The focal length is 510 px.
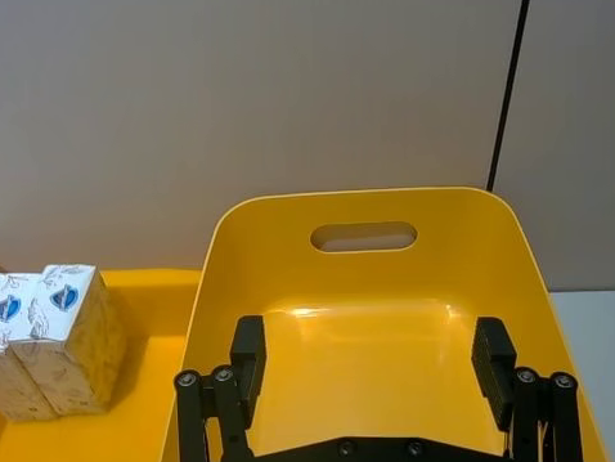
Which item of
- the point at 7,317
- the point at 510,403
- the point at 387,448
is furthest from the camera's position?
the point at 7,317

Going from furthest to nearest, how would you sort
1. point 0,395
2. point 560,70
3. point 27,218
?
point 27,218 > point 0,395 > point 560,70

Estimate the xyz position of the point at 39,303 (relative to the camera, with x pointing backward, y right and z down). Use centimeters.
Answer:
(-32.8, -16.9, 4.6)

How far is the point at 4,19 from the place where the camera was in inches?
11.16

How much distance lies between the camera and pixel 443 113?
0.307 meters

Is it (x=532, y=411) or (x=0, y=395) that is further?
(x=0, y=395)

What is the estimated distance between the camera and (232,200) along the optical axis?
37.0 centimetres

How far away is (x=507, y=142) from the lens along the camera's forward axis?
0.318m

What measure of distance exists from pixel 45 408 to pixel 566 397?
0.353 m

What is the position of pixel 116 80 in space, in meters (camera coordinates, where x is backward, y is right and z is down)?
(-0.305, -0.113, -0.089)

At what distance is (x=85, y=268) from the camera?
351 mm

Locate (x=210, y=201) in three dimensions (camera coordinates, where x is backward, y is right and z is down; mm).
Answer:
(-373, -70, -22)

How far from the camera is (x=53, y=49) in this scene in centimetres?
29.4

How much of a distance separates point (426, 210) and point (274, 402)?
0.598 feet

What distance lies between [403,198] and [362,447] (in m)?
0.256

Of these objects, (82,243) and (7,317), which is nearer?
(7,317)

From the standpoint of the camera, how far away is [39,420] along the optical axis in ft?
1.245

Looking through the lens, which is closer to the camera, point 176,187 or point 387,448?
point 387,448

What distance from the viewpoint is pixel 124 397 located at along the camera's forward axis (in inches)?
15.33

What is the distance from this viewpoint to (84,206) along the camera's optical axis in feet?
1.258

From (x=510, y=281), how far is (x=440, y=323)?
9.2 centimetres

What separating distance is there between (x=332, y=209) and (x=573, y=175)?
16.7 cm

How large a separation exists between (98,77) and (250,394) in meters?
0.235
